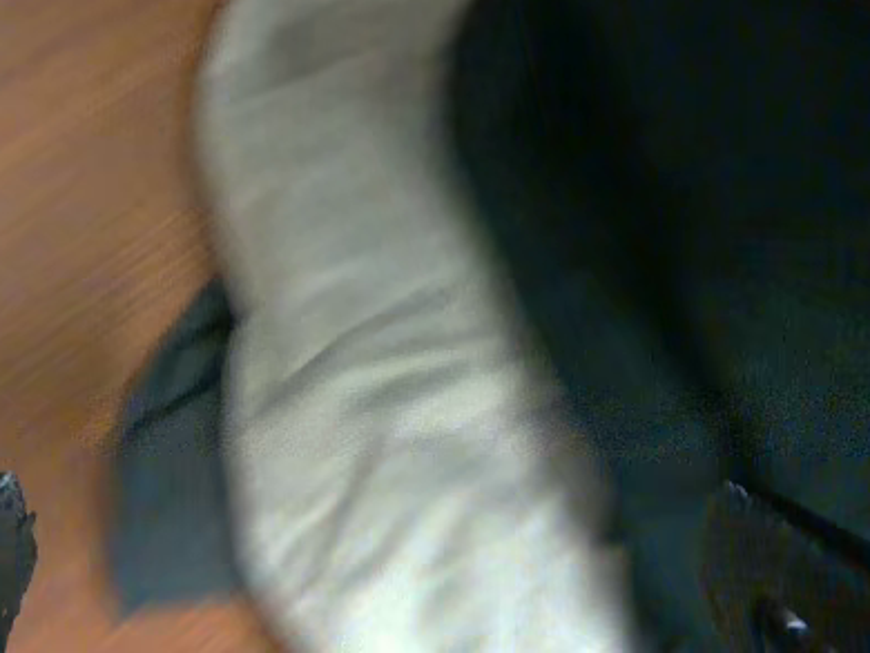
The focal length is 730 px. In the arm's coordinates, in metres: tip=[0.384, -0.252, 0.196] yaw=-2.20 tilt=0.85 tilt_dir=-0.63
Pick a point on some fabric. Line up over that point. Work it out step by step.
Fabric: at (777, 170)
Spot straight below the gripper: (367, 547)
Offset right in the picture ≈ 0.130 m
Offset up in the picture ≈ 0.110 m
Picture right, in the arm's axes = (cos(yaw), sin(yaw)) = (cos(-2.20), sin(-2.20)) = (-0.589, -0.808)
Picture up, in the arm's axes = (-sin(yaw), cos(yaw)) = (0.808, -0.589)
Move = offset right * picture right + offset up * picture up = 0.130 * (-0.589, -0.808) + 0.110 * (0.808, -0.589) = (0.012, -0.170) m
New position = tip + move = (0.384, -0.252) + (0.012, -0.170) = (0.396, -0.422) m
Length of the move = sqrt(0.012^2 + (-0.170)^2) = 0.170 m
Already lined up (within 0.02 m)? 0.170 >= 0.02, so no
